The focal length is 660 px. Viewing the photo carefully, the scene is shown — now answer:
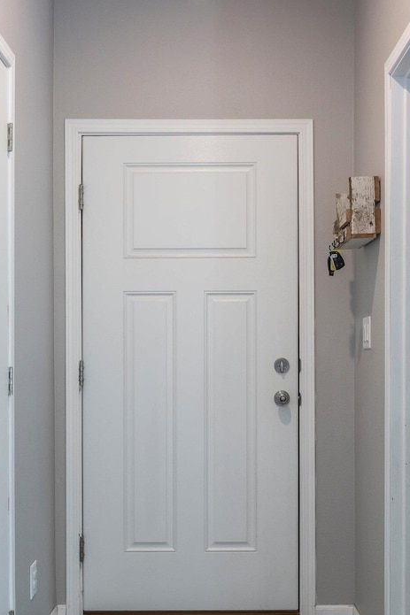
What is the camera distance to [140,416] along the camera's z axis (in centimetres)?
273

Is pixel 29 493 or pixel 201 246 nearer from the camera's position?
pixel 29 493

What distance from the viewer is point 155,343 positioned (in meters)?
2.75

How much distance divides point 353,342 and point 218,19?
4.76 feet

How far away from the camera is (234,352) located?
2747mm

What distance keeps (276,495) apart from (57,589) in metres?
0.99

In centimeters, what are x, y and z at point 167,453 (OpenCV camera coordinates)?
(-16, 61, 272)

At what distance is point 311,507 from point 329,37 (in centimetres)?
195

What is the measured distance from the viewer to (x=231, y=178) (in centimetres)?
279

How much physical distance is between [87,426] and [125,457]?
0.21m

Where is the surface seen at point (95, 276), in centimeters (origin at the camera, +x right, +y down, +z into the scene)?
(-46, -13, 277)

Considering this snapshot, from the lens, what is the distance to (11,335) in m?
2.13

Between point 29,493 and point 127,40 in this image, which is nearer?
point 29,493

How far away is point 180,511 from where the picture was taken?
2697 millimetres

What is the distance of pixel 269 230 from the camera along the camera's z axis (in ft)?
9.10

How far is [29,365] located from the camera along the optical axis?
2.36 meters

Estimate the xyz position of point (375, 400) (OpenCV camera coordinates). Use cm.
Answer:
(62, 34, 236)

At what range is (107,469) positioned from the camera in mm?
2712

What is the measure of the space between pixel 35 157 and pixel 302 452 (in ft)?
5.15

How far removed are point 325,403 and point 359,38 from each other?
148 cm
